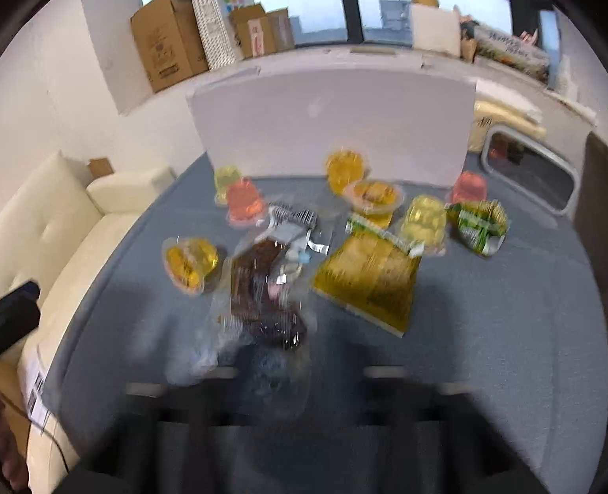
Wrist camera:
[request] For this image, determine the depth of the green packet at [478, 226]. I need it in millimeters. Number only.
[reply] 149
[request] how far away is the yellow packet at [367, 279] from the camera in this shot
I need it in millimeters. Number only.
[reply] 146
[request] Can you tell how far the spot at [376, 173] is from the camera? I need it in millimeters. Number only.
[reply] 232
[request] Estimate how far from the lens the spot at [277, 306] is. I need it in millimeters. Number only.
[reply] 159
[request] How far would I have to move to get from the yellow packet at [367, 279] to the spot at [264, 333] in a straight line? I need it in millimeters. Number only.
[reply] 74
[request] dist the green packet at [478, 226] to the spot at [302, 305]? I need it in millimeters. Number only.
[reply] 145
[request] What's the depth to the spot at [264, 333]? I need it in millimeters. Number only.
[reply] 148
